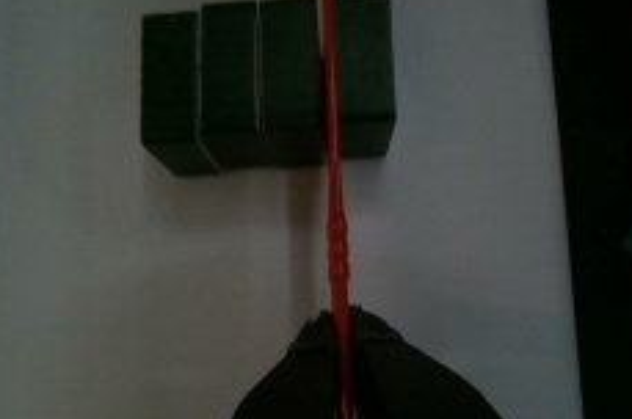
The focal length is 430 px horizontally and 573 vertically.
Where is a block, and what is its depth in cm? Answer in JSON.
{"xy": [169, 42], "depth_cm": 14.6}
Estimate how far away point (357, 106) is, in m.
0.141
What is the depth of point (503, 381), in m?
0.167
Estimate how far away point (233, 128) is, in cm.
14.4
